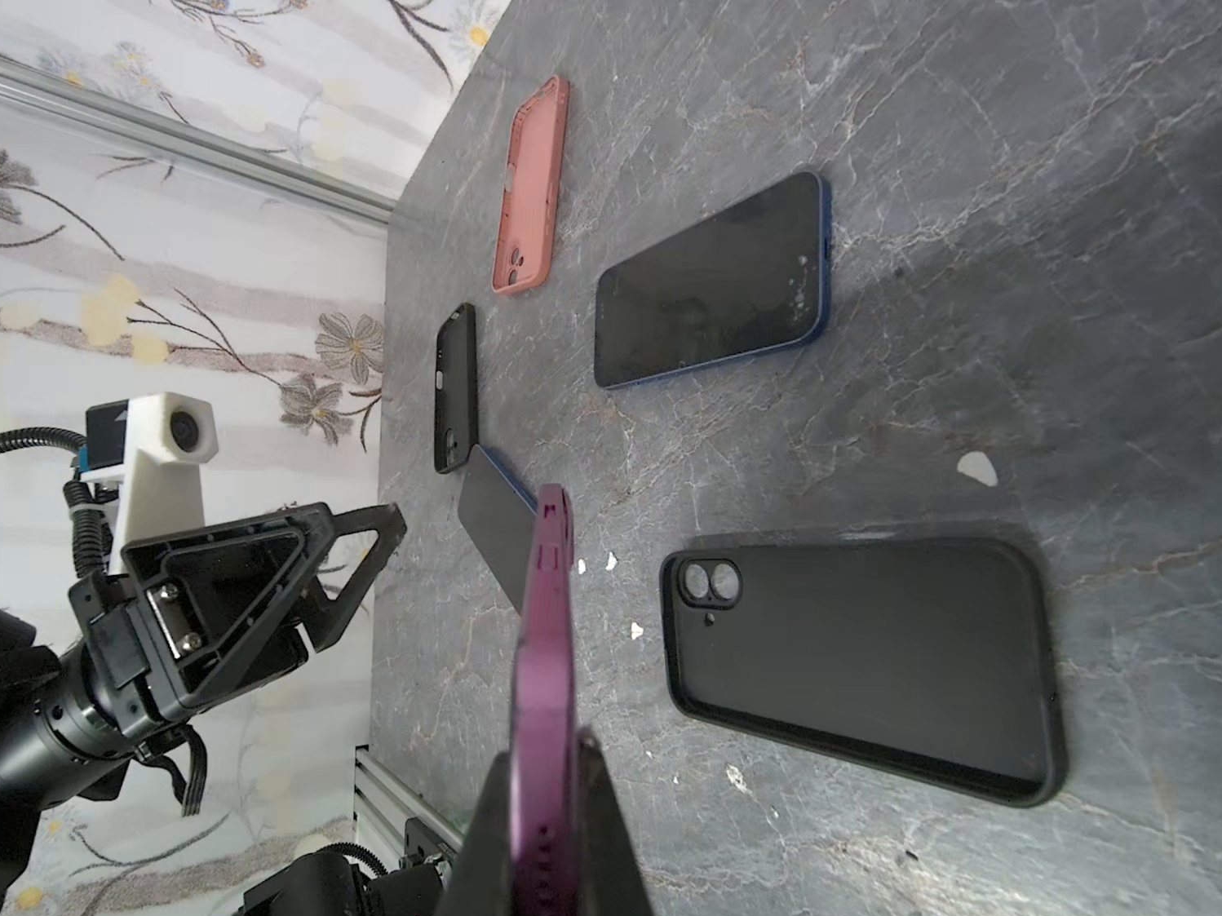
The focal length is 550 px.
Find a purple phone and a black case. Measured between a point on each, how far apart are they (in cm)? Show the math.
Purple phone: at (543, 670), depth ≈ 7.5 cm
Black case: at (861, 670), depth ≈ 20.6 cm
Difference in the image plane ≈ 12.6 cm
Depth difference = 20.6 − 7.5 = 13.1 cm
Distance = √(difference in the image plane² + depth difference²) = √(12.6² + 13.1²) = 18.2 cm
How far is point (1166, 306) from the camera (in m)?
0.150
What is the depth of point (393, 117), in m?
0.707
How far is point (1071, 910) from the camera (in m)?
0.156
